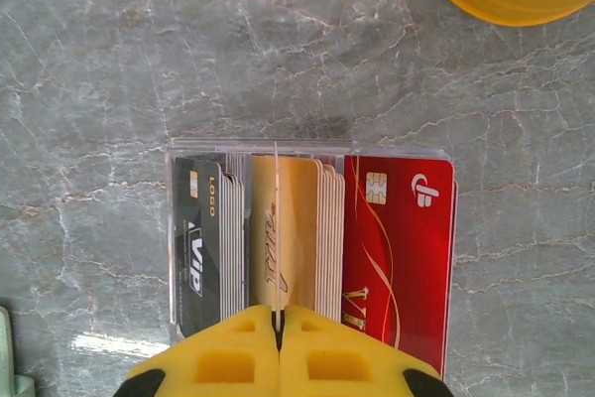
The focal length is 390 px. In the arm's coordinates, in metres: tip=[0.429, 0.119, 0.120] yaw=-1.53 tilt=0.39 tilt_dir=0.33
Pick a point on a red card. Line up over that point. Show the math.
Red card: at (400, 198)
Spot straight below the gripper: (296, 272)
Error right in the image ≈ 0.035 m
Error up in the image ≈ 0.027 m
Image right, in the arm's axes = (cos(yaw), sin(yaw)) = (cos(-1.53), sin(-1.53)) = (0.041, -0.999)
Image up, in the arm's axes = (-sin(yaw), cos(yaw)) = (0.999, 0.041)
Move = error right × image right + error up × image up = 0.035 × (0.041, -0.999) + 0.027 × (0.999, 0.041) = (0.028, -0.034) m
Target = tip + move = (0.429, 0.119) + (0.028, -0.034) = (0.457, 0.085) m
Distance to move = √(0.028² + (-0.034)²) = 0.044 m
Lined up to begin with (within 0.02 m)? 0.044 ≥ 0.02, so no
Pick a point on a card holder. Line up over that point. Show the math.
Card holder: at (12, 391)
Spot straight below the gripper: (296, 272)
Error right in the image ≈ -0.165 m
Error up in the image ≈ -0.092 m
Image right, in the arm's axes = (cos(yaw), sin(yaw)) = (cos(-1.53), sin(-1.53)) = (0.041, -0.999)
Image up, in the arm's axes = (-sin(yaw), cos(yaw)) = (0.999, 0.041)
Move = error right × image right + error up × image up = -0.165 × (0.041, -0.999) + (-0.092) × (0.999, 0.041) = (-0.099, 0.161) m
Target = tip + move = (0.429, 0.119) + (-0.099, 0.161) = (0.330, 0.280) m
Distance to move = √((-0.099)² + 0.161²) = 0.189 m
Lined up to begin with (within 0.02 m)? 0.189 ≥ 0.02, so no
